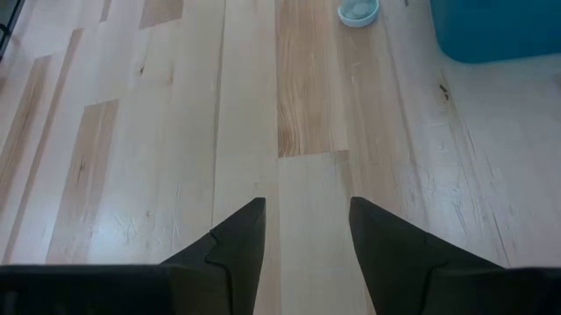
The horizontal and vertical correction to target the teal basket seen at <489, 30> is 92 millimetres to the right and 67 millimetres up.
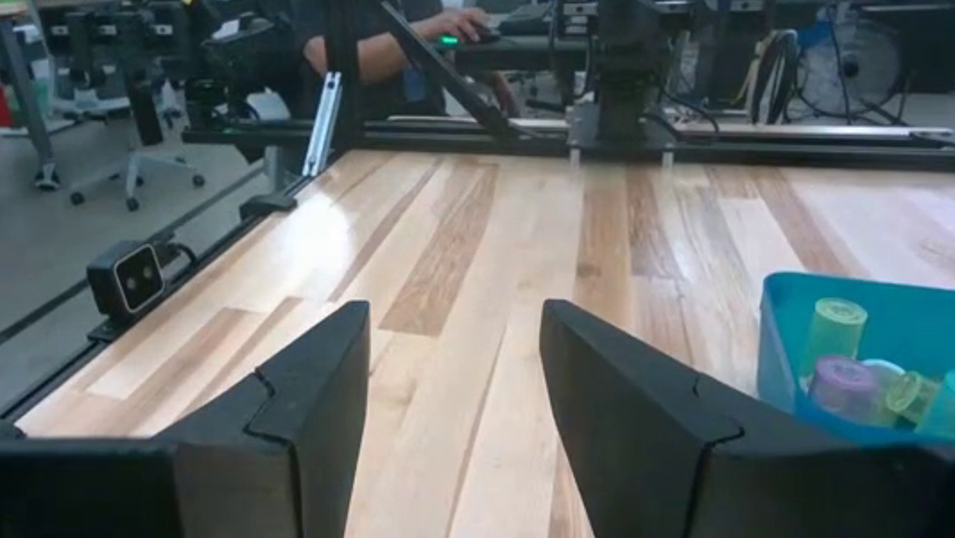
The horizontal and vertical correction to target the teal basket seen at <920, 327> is 268 millimetres to the right and 106 millimetres down.
